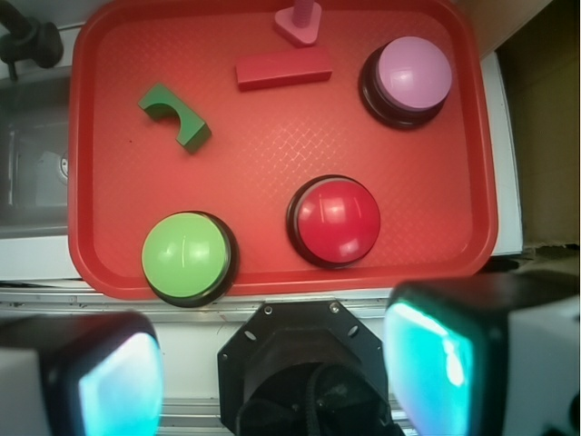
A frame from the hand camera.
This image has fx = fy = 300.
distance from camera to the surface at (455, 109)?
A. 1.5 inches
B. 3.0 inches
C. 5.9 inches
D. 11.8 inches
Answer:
D. 11.8 inches
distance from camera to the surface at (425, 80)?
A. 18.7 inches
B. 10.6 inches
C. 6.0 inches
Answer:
B. 10.6 inches
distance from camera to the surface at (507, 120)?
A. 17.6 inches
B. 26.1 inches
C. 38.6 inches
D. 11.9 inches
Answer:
D. 11.9 inches
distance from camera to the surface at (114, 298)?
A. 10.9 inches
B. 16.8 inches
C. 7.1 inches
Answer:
A. 10.9 inches
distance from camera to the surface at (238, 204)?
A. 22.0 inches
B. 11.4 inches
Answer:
B. 11.4 inches
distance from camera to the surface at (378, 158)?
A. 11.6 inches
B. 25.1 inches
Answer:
A. 11.6 inches
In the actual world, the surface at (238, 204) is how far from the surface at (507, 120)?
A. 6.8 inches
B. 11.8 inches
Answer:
B. 11.8 inches
